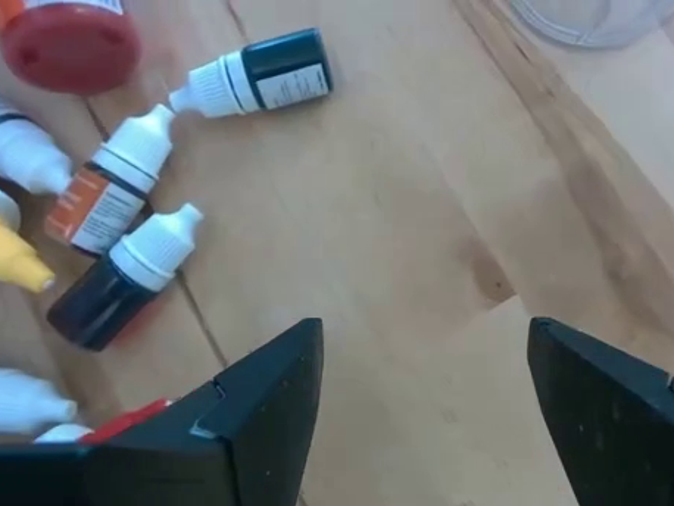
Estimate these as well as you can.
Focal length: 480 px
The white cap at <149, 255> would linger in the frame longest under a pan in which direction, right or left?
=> left
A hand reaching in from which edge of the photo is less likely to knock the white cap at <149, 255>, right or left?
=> right
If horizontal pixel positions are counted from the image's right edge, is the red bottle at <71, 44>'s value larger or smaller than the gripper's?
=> larger
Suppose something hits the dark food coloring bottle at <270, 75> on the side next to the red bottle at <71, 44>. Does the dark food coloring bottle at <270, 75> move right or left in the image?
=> right
